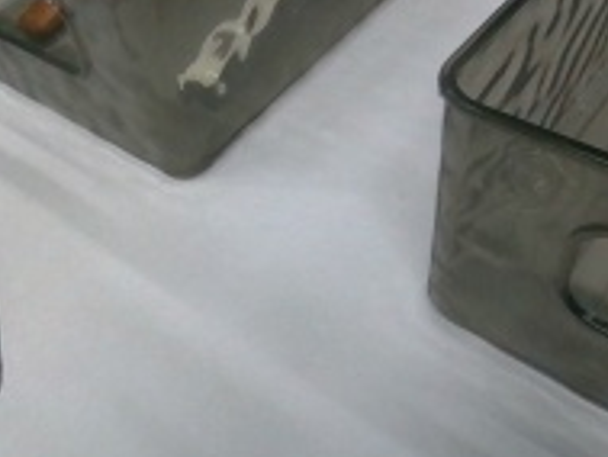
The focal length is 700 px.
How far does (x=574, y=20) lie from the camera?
0.625 feet

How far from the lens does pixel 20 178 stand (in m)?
0.24

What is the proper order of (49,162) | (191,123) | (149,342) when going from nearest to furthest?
(149,342) < (191,123) < (49,162)

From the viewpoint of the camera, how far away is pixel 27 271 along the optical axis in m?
0.21

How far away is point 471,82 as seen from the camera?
0.15 metres

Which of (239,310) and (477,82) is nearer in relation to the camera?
(477,82)

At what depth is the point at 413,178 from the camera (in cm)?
22.7

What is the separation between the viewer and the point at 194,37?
0.20 m

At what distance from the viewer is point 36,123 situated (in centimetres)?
25.9

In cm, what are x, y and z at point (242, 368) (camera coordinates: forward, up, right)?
(18.9, -3.8, -1.7)

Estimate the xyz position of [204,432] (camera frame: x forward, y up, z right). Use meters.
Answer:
(0.178, -0.052, -0.026)

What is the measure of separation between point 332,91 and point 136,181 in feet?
0.26

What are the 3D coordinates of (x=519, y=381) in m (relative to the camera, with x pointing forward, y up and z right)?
(0.180, -0.039, 0.054)

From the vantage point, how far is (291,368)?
18.8cm

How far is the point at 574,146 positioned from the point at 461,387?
78 mm

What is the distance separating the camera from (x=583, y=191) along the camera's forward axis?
0.13 m

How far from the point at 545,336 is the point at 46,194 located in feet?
0.54

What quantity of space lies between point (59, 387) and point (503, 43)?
143 millimetres

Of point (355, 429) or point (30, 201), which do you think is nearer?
point (355, 429)

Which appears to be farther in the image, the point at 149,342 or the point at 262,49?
the point at 262,49

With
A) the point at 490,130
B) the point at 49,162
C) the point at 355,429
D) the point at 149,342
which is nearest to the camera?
the point at 490,130

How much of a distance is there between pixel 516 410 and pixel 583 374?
0.02 meters
